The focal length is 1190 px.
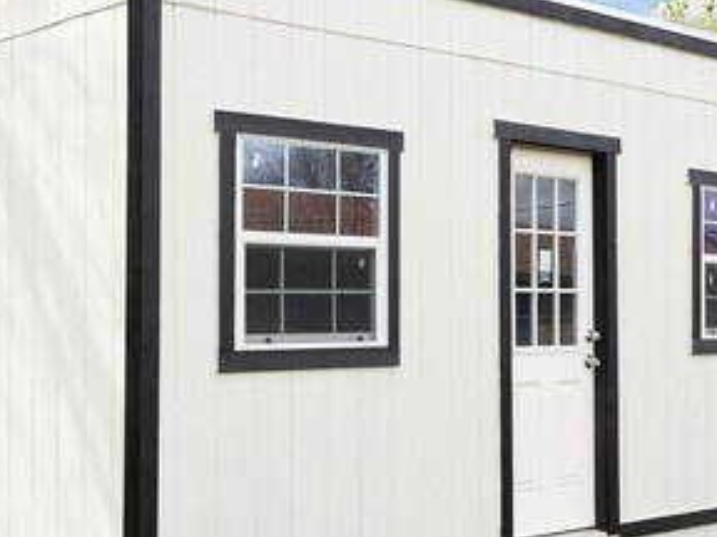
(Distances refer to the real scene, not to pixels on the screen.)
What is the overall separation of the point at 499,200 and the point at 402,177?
688 millimetres

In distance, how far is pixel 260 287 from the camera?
468cm

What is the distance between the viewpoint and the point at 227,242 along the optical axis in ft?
14.9

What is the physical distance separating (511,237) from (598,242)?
2.27 ft

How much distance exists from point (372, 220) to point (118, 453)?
60.1 inches

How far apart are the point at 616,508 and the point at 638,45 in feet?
8.02

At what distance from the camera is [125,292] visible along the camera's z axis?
4.30m

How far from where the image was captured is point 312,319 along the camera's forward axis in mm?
4843

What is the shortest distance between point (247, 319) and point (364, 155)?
958 millimetres

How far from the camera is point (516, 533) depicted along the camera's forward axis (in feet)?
18.8

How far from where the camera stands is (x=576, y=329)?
617cm

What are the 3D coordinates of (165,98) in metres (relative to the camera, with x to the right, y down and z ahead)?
(-0.71, -0.63, 4.36)

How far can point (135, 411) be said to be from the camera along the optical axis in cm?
422

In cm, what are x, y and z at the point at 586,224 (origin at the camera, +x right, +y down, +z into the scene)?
(117, -22, 625)

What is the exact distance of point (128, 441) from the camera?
423 cm

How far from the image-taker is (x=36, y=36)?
4.86m

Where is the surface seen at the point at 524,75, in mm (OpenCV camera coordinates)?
(794, -930, 5874)
